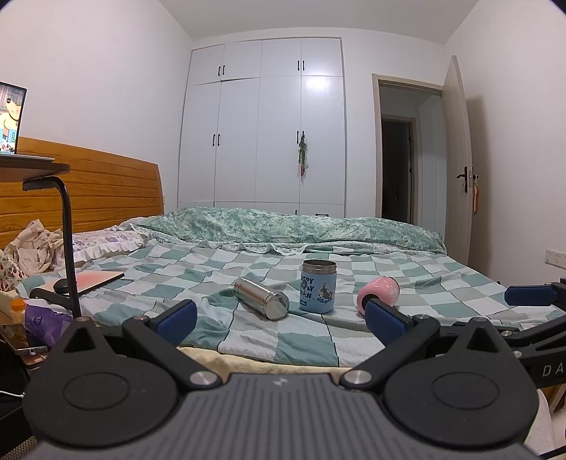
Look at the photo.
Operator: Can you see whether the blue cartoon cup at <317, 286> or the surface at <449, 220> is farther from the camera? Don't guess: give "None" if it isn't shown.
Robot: surface at <449, 220>
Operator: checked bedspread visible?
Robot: Yes.
